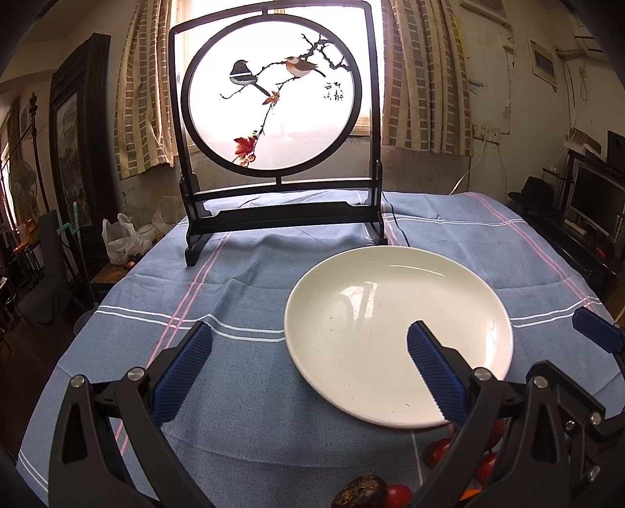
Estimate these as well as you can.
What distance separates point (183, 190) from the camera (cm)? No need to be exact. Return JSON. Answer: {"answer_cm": 38}
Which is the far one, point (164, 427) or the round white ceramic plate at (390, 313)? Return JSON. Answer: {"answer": "round white ceramic plate at (390, 313)"}
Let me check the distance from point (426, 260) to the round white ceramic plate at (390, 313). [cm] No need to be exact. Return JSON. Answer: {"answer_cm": 11}
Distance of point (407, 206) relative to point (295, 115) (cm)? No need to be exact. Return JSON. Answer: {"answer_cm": 35}
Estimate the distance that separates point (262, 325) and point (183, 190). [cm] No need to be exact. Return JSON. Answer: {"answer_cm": 28}
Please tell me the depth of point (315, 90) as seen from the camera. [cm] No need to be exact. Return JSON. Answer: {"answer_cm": 32}
